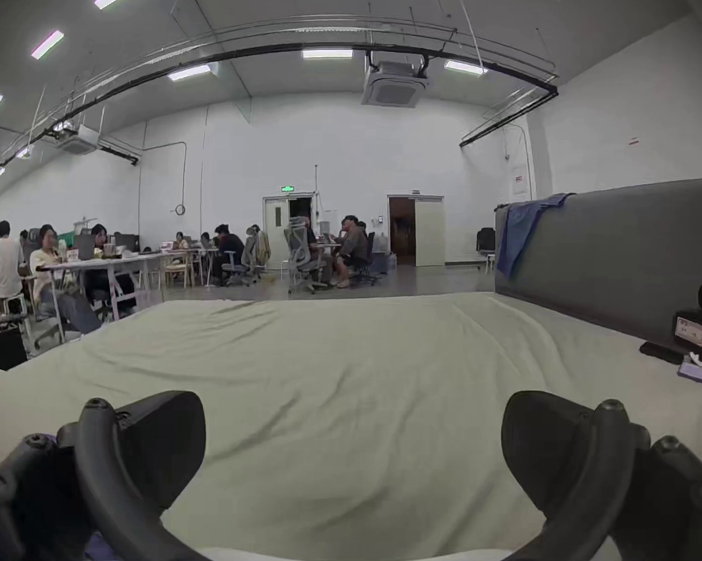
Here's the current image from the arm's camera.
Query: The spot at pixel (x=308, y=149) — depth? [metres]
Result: approximately 6.79 m
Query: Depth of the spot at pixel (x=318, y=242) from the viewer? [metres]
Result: approximately 4.27 m
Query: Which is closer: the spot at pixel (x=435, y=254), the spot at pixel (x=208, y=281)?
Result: the spot at pixel (x=208, y=281)
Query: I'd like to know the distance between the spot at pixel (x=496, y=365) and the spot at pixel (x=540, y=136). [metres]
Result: approximately 8.73 m
